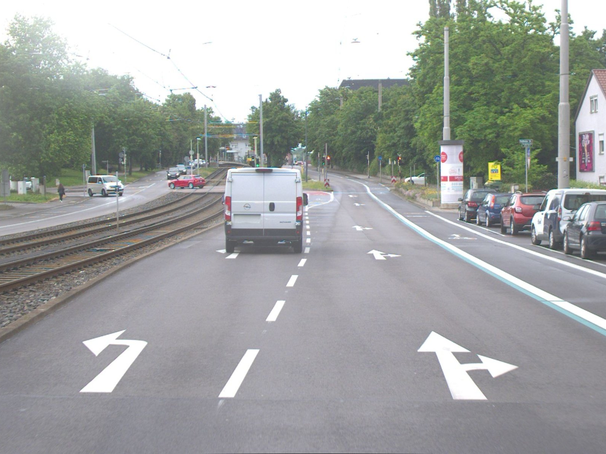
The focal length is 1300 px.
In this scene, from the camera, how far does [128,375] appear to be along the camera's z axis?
1115 cm

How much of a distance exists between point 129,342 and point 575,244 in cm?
2279

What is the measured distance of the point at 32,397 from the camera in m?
9.87

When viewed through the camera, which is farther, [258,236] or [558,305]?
[258,236]

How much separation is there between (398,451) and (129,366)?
4.32 m

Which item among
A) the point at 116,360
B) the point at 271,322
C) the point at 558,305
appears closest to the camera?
the point at 116,360

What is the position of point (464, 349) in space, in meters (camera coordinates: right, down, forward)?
(1.64, 1.24, 13.18)

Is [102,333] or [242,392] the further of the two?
[102,333]

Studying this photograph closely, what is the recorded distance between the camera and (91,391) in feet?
33.2

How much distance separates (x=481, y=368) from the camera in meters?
11.7

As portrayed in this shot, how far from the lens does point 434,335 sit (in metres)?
14.5

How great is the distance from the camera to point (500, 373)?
37.5 feet

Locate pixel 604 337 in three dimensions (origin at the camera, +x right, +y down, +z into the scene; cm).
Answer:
(339, 124, 1459)

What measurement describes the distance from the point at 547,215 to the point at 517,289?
739 inches

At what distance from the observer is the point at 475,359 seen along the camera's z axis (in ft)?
40.3

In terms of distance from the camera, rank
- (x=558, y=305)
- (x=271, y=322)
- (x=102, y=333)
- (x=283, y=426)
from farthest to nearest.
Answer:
(x=558, y=305), (x=271, y=322), (x=102, y=333), (x=283, y=426)

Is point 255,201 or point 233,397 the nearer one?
point 233,397

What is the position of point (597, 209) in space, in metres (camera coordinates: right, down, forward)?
(7.19, -0.42, 31.66)

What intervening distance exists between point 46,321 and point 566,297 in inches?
331

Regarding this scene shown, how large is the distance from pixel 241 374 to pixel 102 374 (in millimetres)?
1196

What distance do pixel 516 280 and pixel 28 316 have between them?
11.0 m

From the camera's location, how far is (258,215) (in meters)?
32.6

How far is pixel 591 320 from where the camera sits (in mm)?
16468
